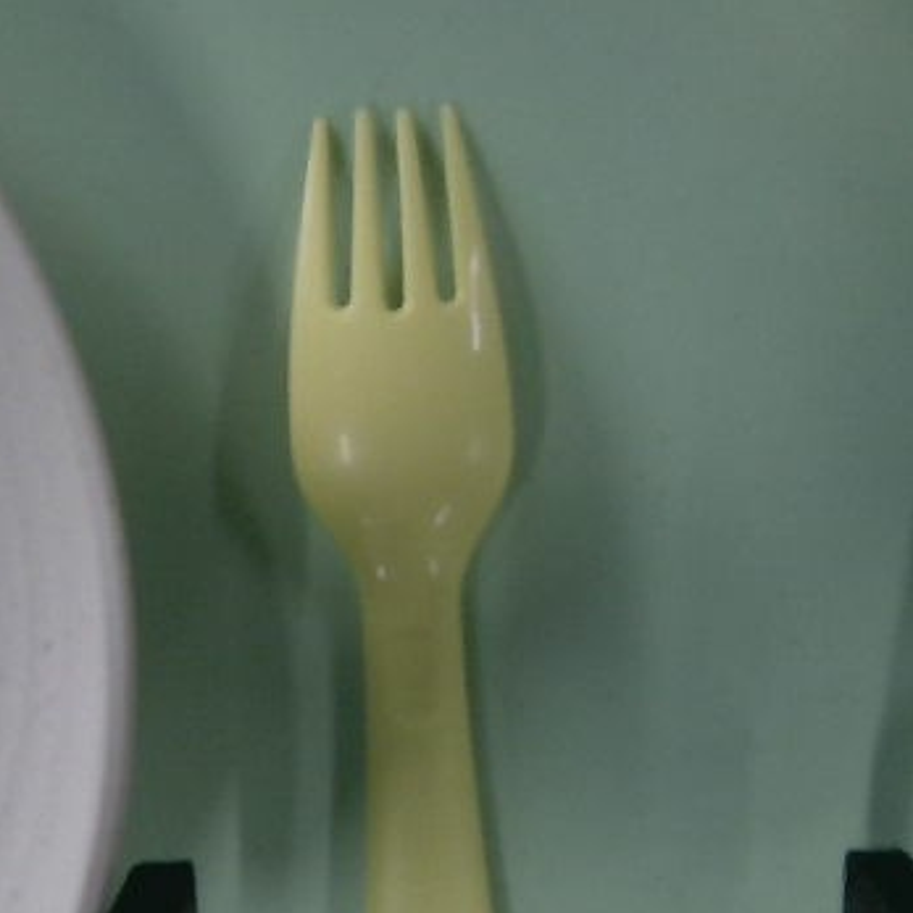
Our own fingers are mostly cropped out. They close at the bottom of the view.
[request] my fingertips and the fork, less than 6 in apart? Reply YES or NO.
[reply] YES
